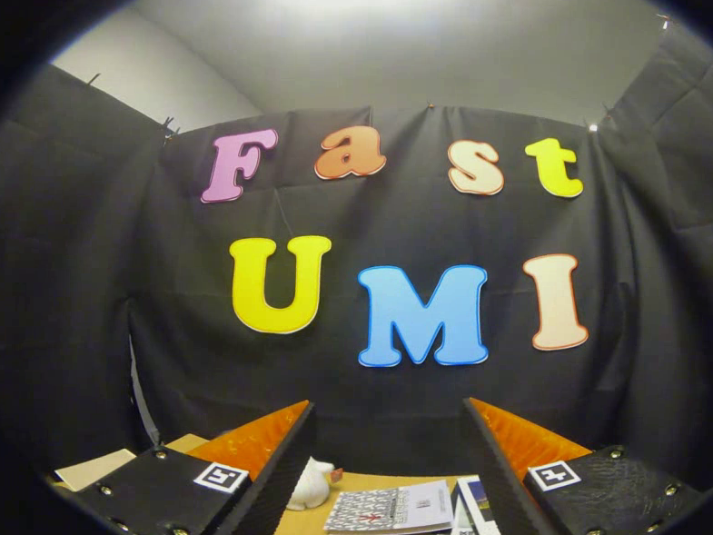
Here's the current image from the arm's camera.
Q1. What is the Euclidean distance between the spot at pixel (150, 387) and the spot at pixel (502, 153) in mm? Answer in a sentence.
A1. That's roughly 1691 mm.

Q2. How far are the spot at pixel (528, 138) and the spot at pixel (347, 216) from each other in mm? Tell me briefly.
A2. Around 794 mm.

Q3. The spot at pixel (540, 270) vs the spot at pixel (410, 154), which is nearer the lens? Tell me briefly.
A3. The spot at pixel (540, 270), I think.

